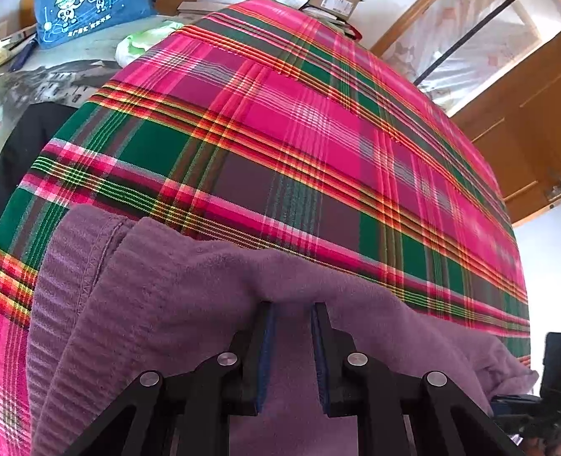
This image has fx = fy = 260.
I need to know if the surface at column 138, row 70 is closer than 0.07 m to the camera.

no

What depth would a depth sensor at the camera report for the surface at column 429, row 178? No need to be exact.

0.28 m

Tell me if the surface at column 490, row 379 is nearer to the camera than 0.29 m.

yes

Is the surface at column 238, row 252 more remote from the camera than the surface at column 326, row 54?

no

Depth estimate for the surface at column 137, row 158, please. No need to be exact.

0.13 m

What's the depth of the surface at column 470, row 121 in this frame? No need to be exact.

1.26 m

